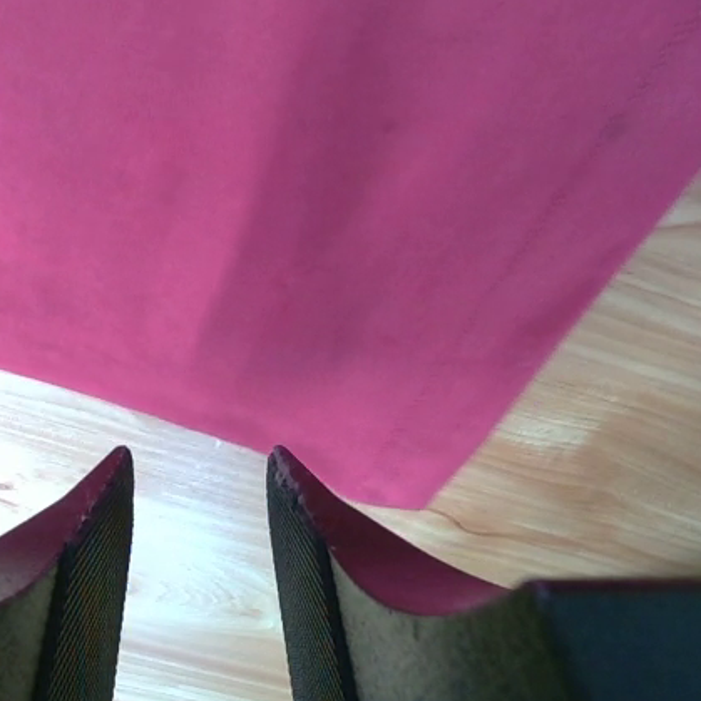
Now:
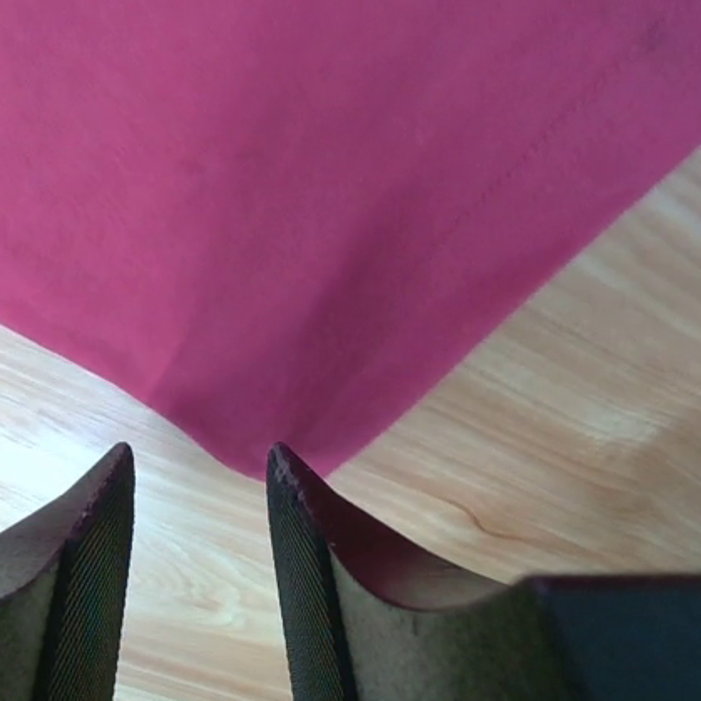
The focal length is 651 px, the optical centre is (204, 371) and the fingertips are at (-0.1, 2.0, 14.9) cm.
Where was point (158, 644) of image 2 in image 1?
[218, 650]
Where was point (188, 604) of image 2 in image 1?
[234, 614]
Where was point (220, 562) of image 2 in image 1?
[251, 577]
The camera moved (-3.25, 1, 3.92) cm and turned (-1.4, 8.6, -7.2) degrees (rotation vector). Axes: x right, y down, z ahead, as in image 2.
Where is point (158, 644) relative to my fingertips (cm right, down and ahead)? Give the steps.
Match in image 1: (218, 650)
Lens distortion: small
Corrected for the turn = (218, 650) rotated by (1.4, -8.6, 7.2) degrees = (86, 628)
Shift in x = 86 − 158 = -72 px
Pixels from centre = 86 − 204 = -118 px
Depth = (focal length × move right − pixels from centre × move ahead) / shift = (651 × (-3.25) − (-118) × 3.92) / (-72) = (-2115.75 − (-462.56)) / (-72) = -1653.19 / (-72) = 23.0 cm
Right of the camera = (x − centre x) × depth / focal length = (158 − 204) × 23.0 / 651 = -1.6 cm
Down from the camera = (y − centre y) × depth / focal length = (644 − 371) × 23.0 / 651 = 9.6 cm
From the fingertips = (right, down, depth) − fingertips = (-1.6, 9.6, 23.0) − (-0.1, 2.0, 14.9) = (-1.5, 7.6, 8.1) cm
Would closing now pinch that exact spot? no
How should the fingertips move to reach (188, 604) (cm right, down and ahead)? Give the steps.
Match in image 1: (234, 614)
Lens distortion: small
Corrected for the turn = (234, 614) rotated by (1.4, -8.6, 7.2) degrees = (107, 594)
Shift in x = 107 − 188 = -81 px
Pixels from centre = 107 − 204 = -97 px
Depth = (focal length × move right − pixels from centre × move ahead) / shift = (651 × (-3.25) − (-97) × 3.92) / (-81) = (-2115.75 − (-380.24)) / (-81) = -1735.51 / (-81) = 21.4 cm
Right of the camera = (x − centre x) × depth / focal length = (188 − 204) × 21.4 / 651 = -0.5 cm
Down from the camera = (y − centre y) × depth / focal length = (604 − 371) × 21.4 / 651 = 7.7 cm
From the fingertips = (right, down, depth) − fingertips = (-0.5, 7.7, 21.4) − (-0.1, 2.0, 14.9) = (-0.4, 5.7, 6.5) cm
Would closing now pinch that exact spot? no
